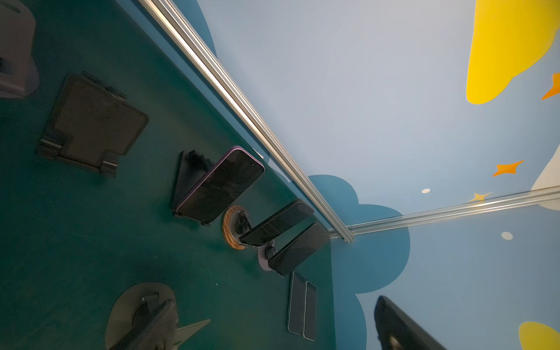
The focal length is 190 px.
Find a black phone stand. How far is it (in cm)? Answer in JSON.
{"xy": [195, 164], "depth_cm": 37.6}
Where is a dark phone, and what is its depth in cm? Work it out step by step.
Pixel: (310, 241)
Opposite edges: (274, 270), (324, 229)
Size in the image = √((324 − 274)² + (270 − 229)²) = 65 px
Real size ≈ 14.4 cm
Depth = focal length × real size ÷ size in the image = 190 × 14.4 ÷ 65 = 42.1 cm
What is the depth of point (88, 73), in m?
0.27
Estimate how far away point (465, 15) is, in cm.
31.5
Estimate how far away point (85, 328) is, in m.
0.21
